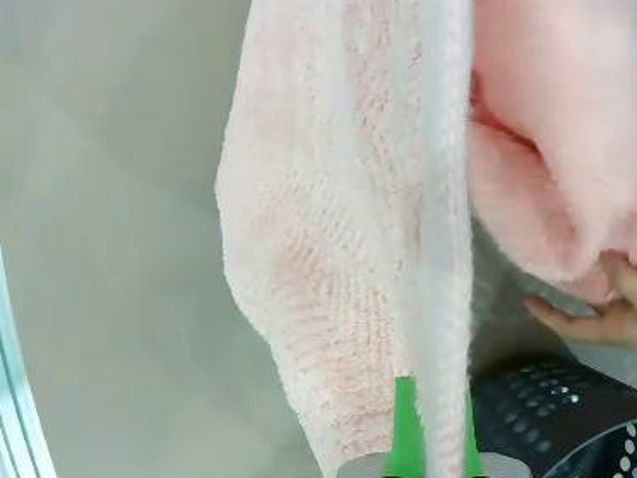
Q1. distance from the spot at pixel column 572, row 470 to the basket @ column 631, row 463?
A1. Straight line: 6.4 centimeters.

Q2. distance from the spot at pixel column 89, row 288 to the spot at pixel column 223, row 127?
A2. Straight line: 17.5 centimeters.

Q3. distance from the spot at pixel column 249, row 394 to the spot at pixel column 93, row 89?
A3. Straight line: 28.9 centimeters.

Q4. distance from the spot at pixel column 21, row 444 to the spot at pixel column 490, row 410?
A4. Straight line: 55.0 centimeters.

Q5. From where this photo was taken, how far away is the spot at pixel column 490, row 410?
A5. Roughly 47.4 centimeters from the viewpoint.

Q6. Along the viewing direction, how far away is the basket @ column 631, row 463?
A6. Close to 53.2 centimeters.

